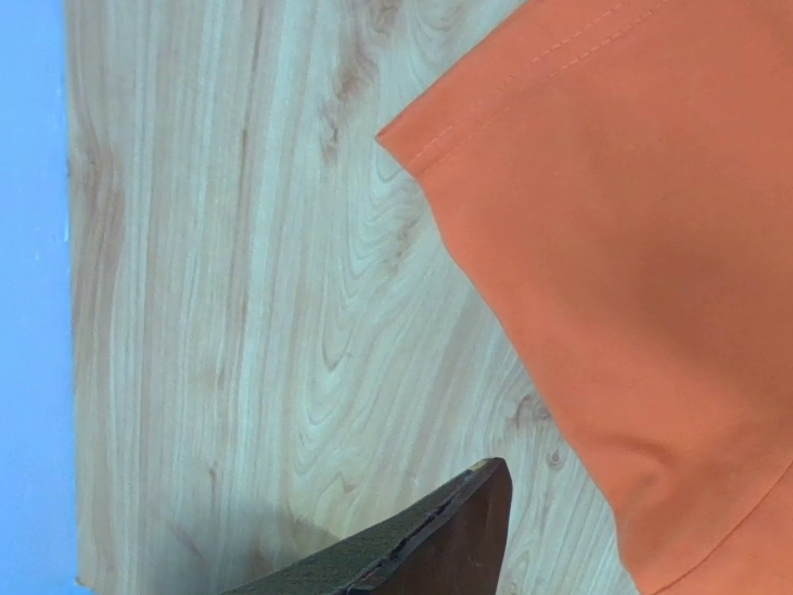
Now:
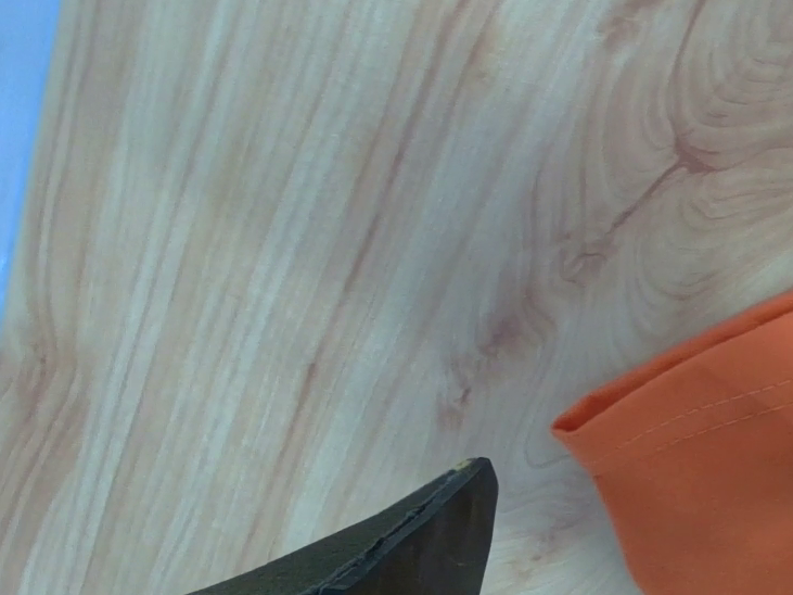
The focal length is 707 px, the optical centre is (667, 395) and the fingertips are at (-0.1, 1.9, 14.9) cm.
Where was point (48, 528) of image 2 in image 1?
[117, 292]
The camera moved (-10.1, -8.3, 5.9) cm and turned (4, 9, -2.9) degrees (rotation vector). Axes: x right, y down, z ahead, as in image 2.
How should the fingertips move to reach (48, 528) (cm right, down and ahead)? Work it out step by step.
Same point in image 1: (117, 292)
Lens distortion: small
Corrected for the turn = (117, 292) rotated by (-4, -9, 2.9) degrees = (-75, 296)
Disparity in y = 296 - 528 = -232 px
Pixels from centre = 296 - 395 = -99 px
Depth = (focal length * move down - pixels from centre * move ahead) / disparity = (707 * (-8.3) - (-99) * 5.9) / (-232) = (-5868.1 - (-584.1)) / (-232) = -5284 / (-232) = 22.8 cm
Right of the camera: about -20.3 cm
Down from the camera: about 4.3 cm
Offset = (right, down, depth) - fingertips = (-20.3, 4.3, 22.8) - (-0.1, 1.9, 14.9) = (-20.2, 2.4, 7.9) cm
Between the fingers? no
